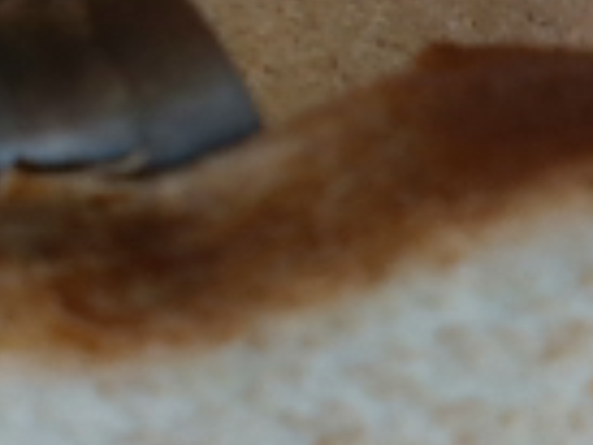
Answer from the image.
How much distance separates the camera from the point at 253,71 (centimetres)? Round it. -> Depth: 24 cm.
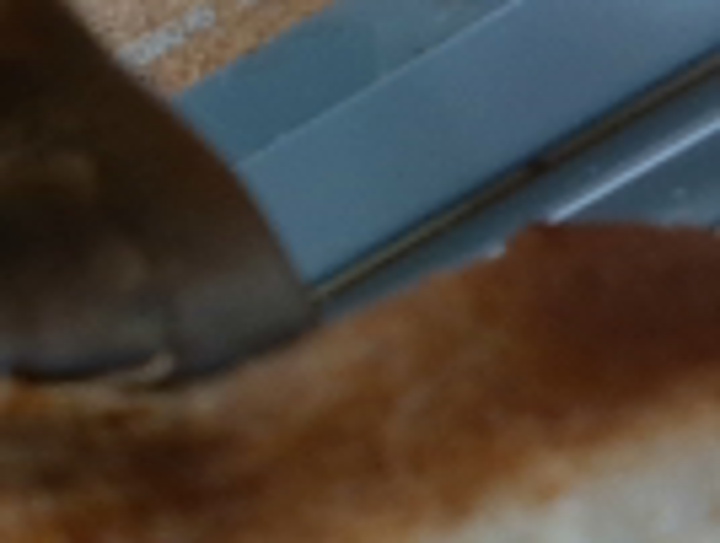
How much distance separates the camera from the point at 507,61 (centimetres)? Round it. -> Depth: 16 cm.
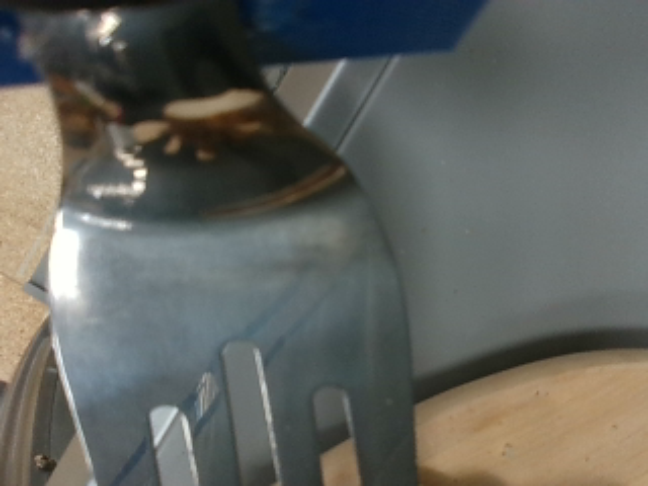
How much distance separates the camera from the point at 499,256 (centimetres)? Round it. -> Depth: 14 cm.
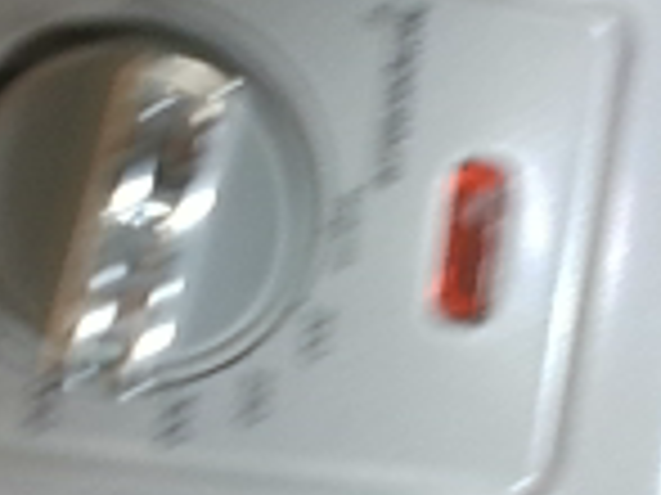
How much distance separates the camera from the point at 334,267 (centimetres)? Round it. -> Depth: 15 cm.
